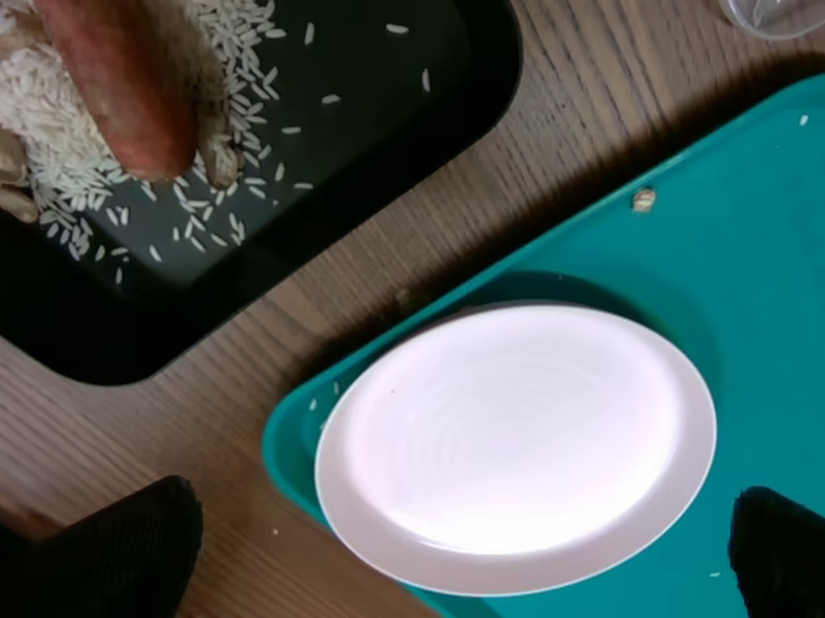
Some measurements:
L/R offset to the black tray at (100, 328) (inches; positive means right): -5
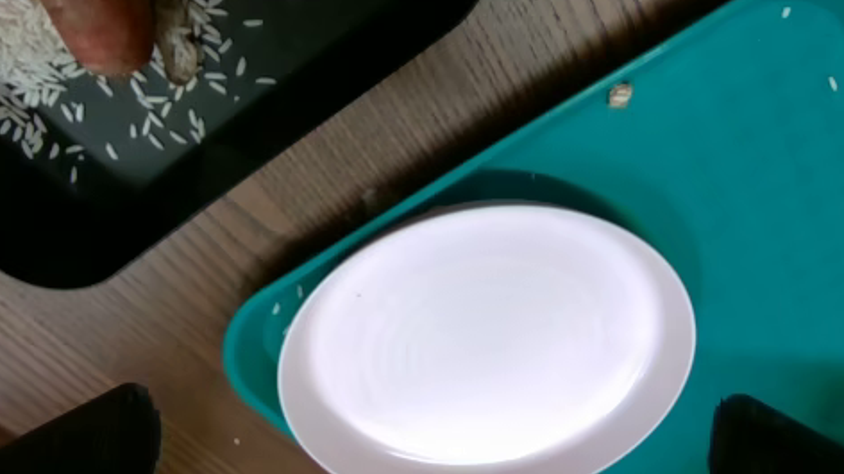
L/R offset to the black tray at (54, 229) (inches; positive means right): -5
